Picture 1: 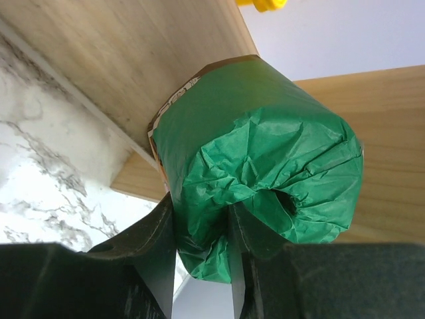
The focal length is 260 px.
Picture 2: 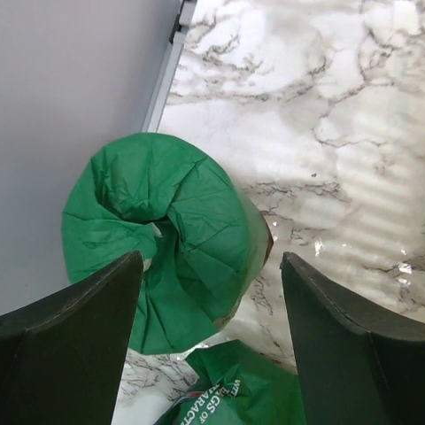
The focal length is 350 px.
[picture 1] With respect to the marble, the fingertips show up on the right side of the frame.
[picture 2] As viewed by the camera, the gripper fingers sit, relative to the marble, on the left.
